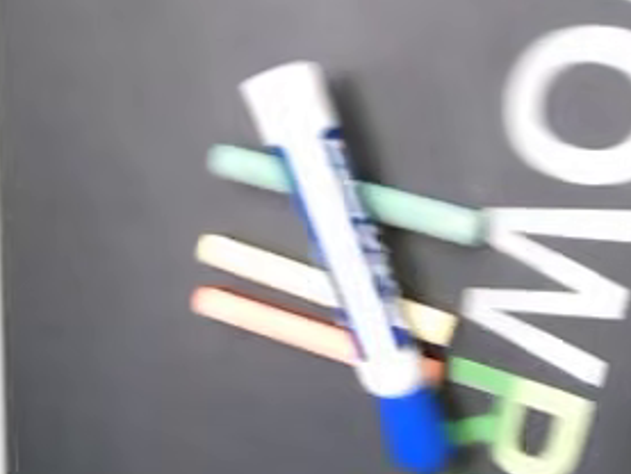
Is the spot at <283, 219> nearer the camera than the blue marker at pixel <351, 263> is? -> No.
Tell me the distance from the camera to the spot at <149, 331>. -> Roughly 277 millimetres.
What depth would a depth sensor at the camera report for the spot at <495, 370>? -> Roughly 230 millimetres.
